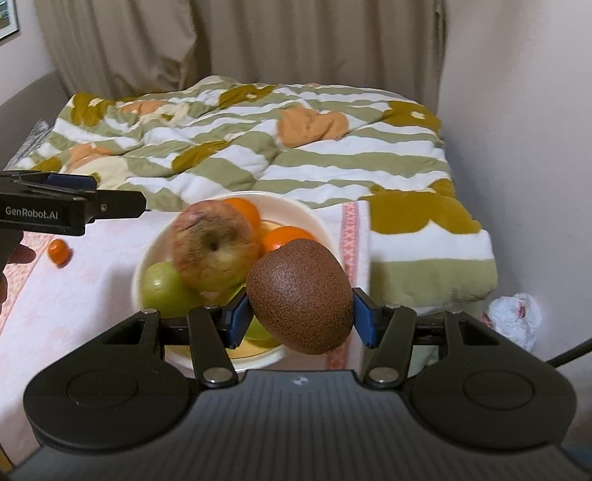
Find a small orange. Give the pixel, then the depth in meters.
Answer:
(59, 251), 0.292 meters

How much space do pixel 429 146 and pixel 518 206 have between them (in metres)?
0.299

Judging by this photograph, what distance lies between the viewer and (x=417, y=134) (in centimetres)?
74.9

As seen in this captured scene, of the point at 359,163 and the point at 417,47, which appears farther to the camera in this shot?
the point at 417,47

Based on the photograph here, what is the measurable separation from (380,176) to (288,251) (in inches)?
22.95

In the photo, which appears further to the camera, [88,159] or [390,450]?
[88,159]

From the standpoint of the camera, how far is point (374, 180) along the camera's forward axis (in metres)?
0.640

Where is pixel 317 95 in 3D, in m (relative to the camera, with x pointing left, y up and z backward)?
(-0.085, 0.568, -1.009)

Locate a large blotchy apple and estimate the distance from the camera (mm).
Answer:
(213,245), 202 mm

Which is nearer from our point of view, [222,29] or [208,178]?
[208,178]

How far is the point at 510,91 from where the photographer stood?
1.610 feet

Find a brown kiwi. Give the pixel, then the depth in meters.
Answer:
(299, 294), 0.116 meters

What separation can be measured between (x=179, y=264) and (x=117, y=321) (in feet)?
0.438

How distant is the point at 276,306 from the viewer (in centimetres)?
11.8

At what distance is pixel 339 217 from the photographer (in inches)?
13.49

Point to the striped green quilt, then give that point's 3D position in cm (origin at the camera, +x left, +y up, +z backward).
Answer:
[428, 251], at (-20.2, -1.8, -39.8)

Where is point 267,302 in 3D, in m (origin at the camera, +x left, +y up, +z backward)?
(0.012, -0.027, -0.120)

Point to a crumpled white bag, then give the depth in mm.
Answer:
(516, 315), 460 mm

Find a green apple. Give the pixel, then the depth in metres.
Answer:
(161, 284), 0.218 metres

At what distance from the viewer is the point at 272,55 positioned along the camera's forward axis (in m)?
1.133

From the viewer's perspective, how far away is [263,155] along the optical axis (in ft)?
2.371

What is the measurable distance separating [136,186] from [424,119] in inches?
37.19

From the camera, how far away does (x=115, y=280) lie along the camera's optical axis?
0.284 m
